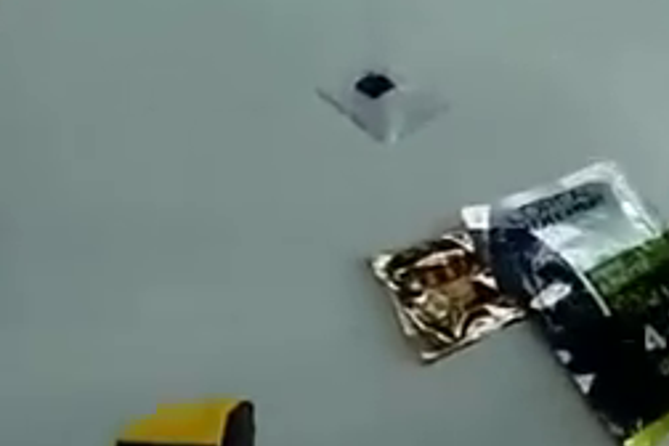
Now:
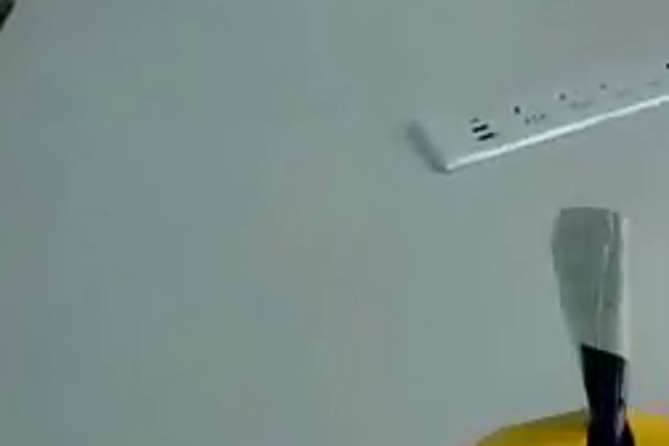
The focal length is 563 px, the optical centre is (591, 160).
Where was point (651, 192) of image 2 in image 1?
[576, 16]
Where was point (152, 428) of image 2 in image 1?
[194, 78]
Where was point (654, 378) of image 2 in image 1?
[553, 103]
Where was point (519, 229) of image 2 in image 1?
[478, 13]
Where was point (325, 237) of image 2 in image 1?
out of view
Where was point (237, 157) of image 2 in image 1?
out of view
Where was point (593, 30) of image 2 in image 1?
out of view
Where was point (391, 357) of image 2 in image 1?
[378, 57]
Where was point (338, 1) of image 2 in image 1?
out of view
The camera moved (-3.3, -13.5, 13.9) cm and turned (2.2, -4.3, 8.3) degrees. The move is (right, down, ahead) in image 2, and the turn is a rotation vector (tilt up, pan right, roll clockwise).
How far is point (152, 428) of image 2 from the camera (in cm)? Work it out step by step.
In image 1: (194, 78)
Lens distortion: too large to triangulate
Depth by eye ≈ 18.5 cm
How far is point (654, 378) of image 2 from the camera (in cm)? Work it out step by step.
In image 1: (553, 103)
Lens distortion: too large to triangulate
Depth by eye ≈ 27.1 cm
